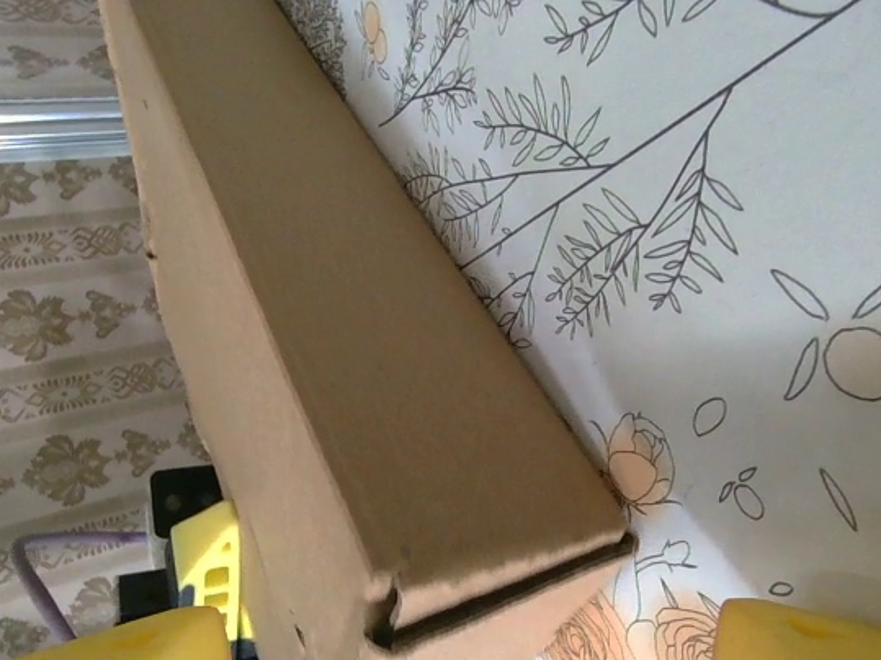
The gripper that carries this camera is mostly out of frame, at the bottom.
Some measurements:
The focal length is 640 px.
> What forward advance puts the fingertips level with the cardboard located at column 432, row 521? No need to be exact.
Roughly 0.01 m
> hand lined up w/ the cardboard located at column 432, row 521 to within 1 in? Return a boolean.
True
